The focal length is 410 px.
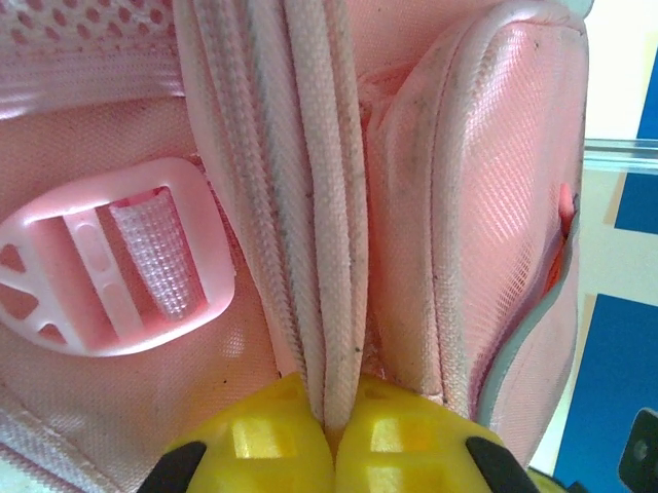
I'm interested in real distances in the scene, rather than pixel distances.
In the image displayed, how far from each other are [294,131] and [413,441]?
0.185 feet

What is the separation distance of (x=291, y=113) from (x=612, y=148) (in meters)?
0.775

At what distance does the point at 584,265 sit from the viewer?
66.4 centimetres

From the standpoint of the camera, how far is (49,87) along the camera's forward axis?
7.0 centimetres

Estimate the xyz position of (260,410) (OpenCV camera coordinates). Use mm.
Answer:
(-13, 30, 73)

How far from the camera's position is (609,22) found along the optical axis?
44.3 cm

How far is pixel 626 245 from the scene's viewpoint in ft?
2.102

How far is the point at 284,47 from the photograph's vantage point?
0.203ft

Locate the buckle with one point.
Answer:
(111,269)

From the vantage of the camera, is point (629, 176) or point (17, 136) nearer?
point (17, 136)

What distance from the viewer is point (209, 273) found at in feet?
0.288

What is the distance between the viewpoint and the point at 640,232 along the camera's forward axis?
2.086 ft

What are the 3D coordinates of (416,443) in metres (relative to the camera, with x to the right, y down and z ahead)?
(0.015, 0.034, 0.069)

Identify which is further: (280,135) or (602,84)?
(602,84)

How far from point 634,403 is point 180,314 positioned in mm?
730

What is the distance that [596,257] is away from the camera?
65.8cm

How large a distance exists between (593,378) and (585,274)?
0.164m

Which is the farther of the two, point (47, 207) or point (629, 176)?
point (629, 176)
